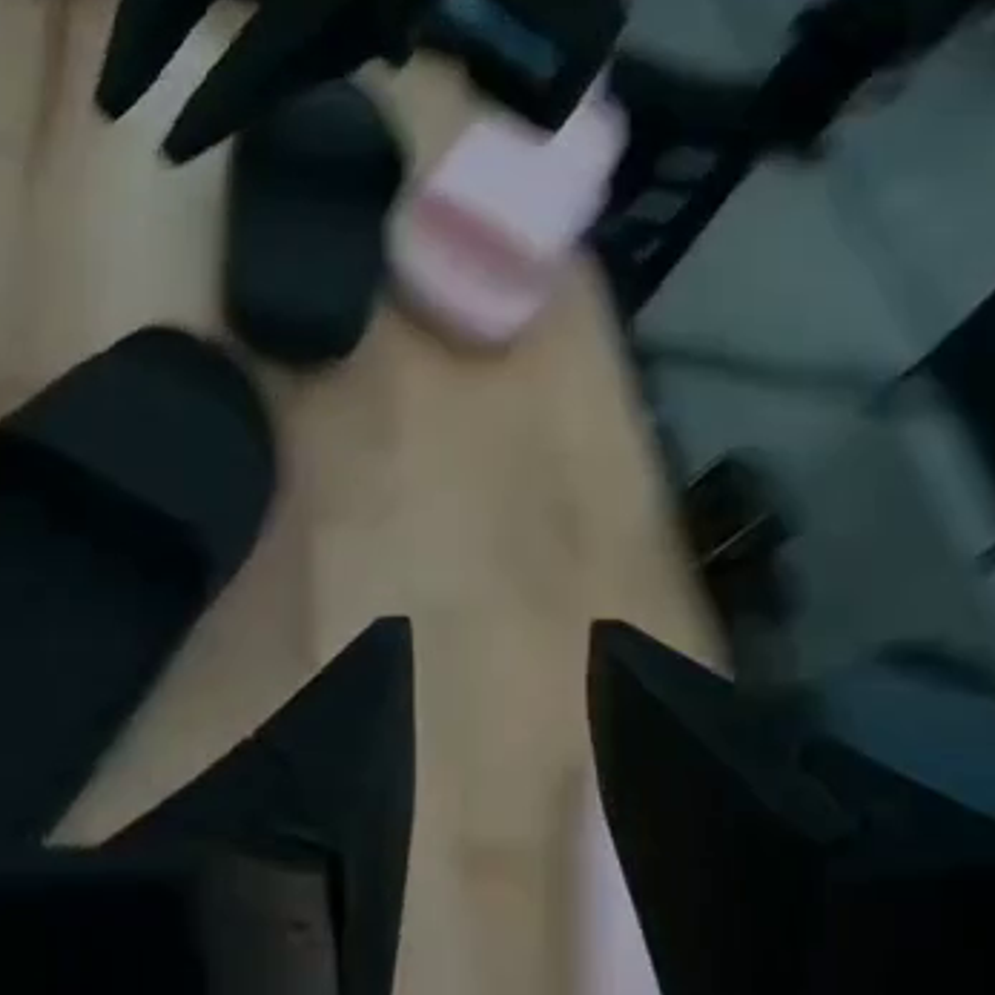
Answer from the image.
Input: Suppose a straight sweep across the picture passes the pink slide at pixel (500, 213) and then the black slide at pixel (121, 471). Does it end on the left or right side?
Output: left
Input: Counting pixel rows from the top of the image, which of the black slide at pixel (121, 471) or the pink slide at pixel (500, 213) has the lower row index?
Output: the pink slide
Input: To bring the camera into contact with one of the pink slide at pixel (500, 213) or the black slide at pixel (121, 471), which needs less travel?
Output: the black slide
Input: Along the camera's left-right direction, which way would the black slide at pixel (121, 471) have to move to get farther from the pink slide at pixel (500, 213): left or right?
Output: left
